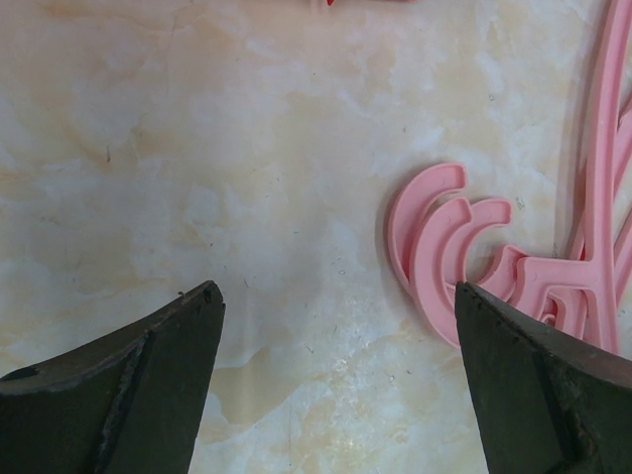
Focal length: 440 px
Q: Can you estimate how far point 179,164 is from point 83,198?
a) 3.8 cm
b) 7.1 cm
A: a) 3.8 cm
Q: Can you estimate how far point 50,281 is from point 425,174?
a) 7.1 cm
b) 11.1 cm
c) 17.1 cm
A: c) 17.1 cm
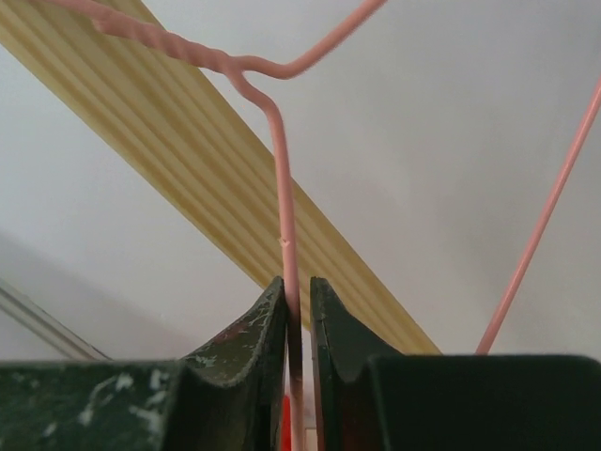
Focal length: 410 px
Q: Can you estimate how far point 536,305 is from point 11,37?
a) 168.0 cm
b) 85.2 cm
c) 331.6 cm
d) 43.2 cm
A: d) 43.2 cm
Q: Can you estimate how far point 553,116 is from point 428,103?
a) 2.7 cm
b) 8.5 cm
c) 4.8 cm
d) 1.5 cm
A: b) 8.5 cm
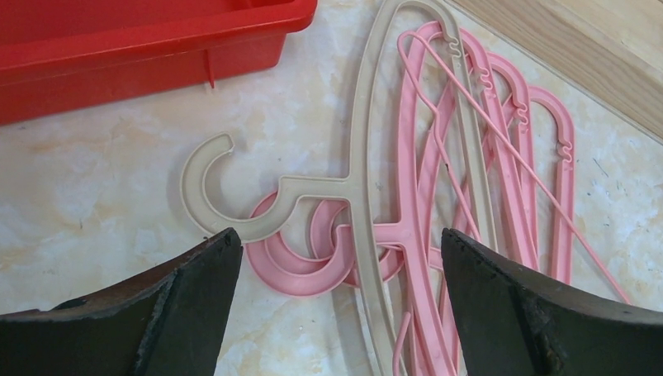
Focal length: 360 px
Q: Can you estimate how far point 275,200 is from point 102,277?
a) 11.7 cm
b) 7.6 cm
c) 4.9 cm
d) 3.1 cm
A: a) 11.7 cm
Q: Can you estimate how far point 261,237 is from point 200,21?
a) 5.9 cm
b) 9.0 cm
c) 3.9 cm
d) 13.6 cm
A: d) 13.6 cm
